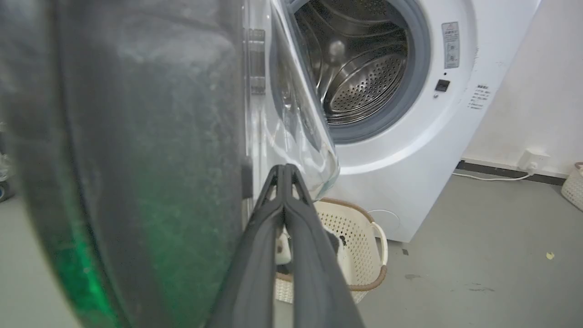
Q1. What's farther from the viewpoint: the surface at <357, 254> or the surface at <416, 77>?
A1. the surface at <357, 254>

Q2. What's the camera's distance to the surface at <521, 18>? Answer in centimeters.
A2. 34.1 centimetres

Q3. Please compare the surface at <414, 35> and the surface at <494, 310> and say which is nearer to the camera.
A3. the surface at <414, 35>

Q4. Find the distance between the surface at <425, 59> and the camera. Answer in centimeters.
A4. 41.7 centimetres

